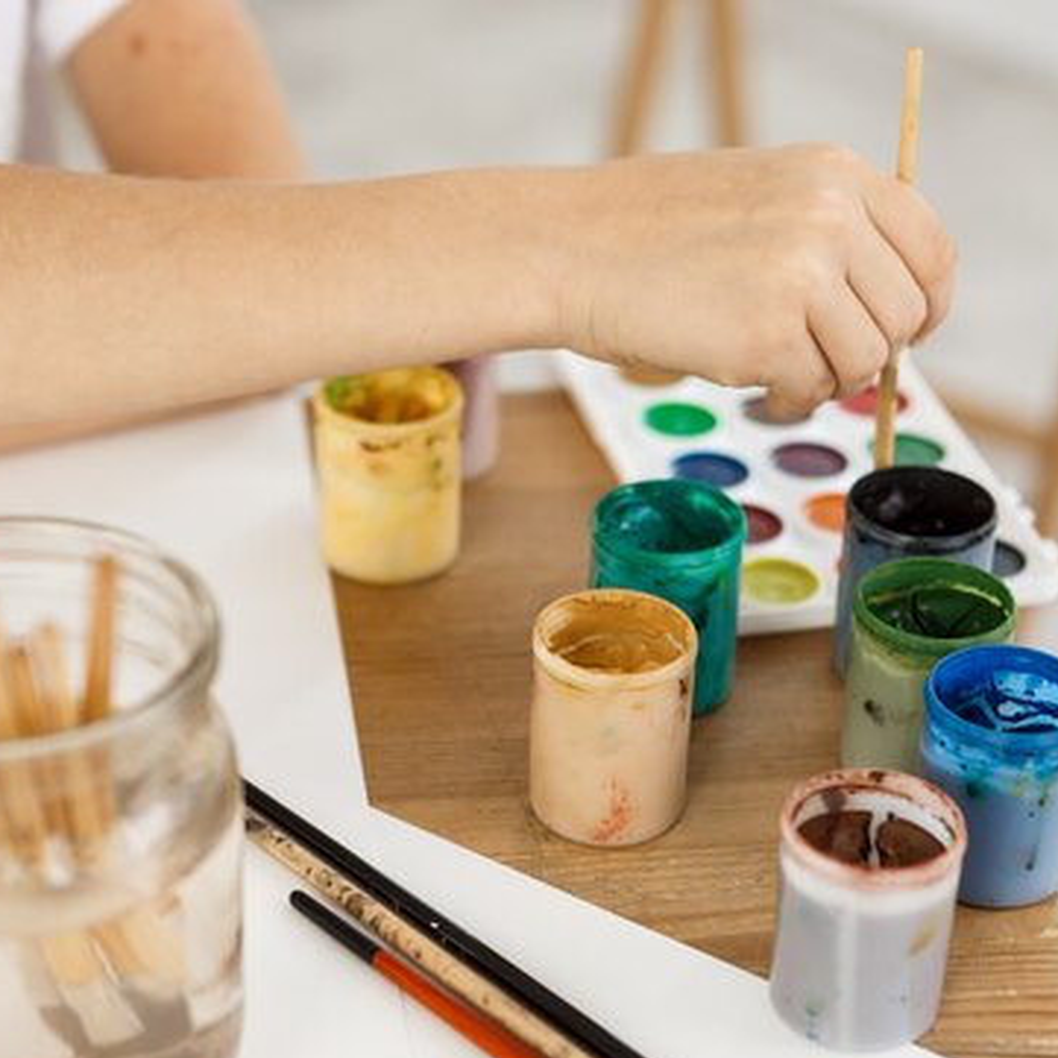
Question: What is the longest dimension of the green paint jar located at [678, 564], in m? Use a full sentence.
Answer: At its longest, the green paint jar located at [678, 564] measures roughly 0.053 m.

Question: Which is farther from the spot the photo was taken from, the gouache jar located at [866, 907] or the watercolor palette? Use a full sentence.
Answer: From the camera's viewpoint, the farther of the gouache jar located at [866, 907] and the watercolor palette is the watercolor palette.

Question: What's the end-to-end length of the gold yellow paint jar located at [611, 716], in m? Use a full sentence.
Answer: The length of the gold yellow paint jar located at [611, 716] is about 0.055 m.

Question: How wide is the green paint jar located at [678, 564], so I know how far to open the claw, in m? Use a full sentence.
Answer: The width across the green paint jar located at [678, 564] works out to 0.037 m.

